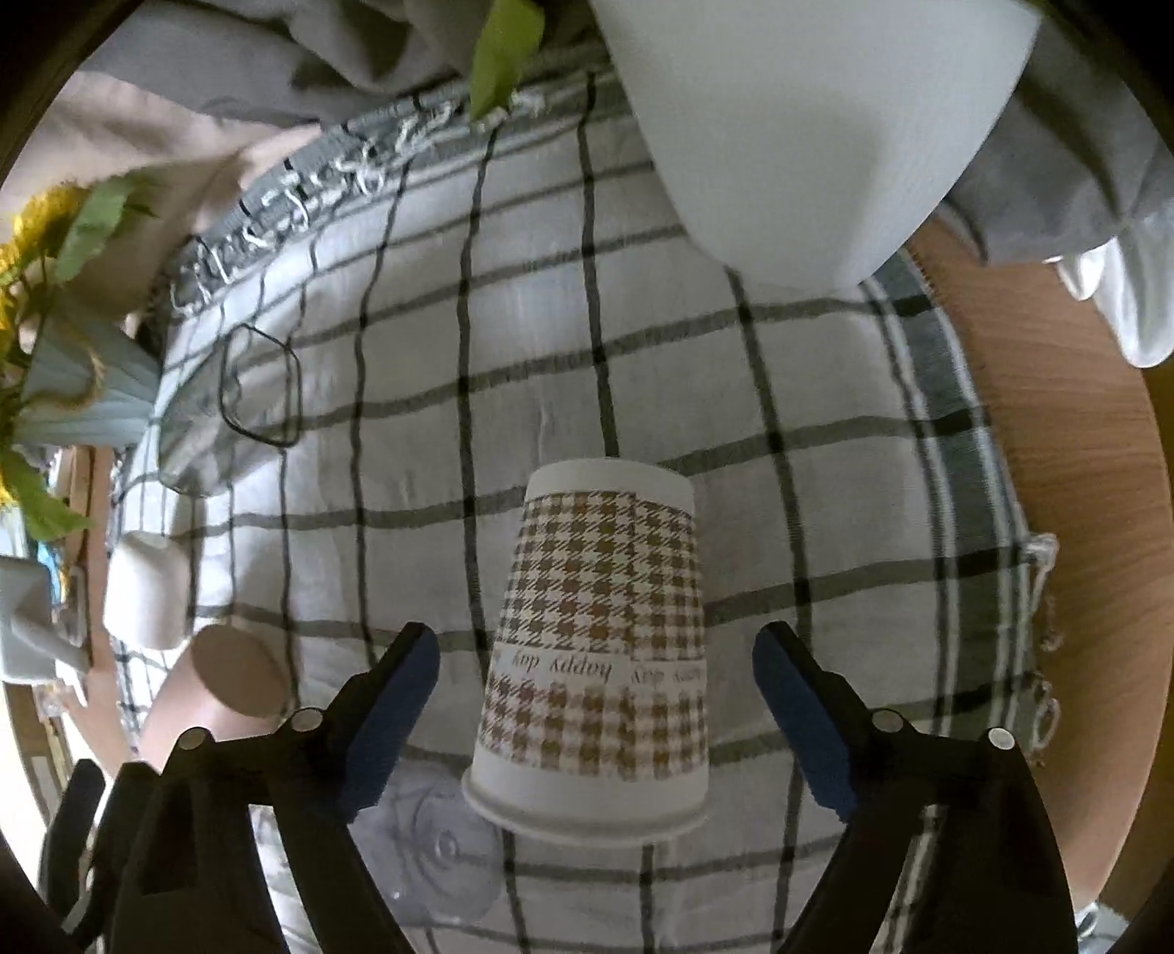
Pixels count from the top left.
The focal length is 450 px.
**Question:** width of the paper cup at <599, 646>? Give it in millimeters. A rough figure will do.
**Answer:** About 58 millimeters.

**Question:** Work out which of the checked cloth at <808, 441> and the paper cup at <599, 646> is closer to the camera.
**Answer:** Should be the paper cup.

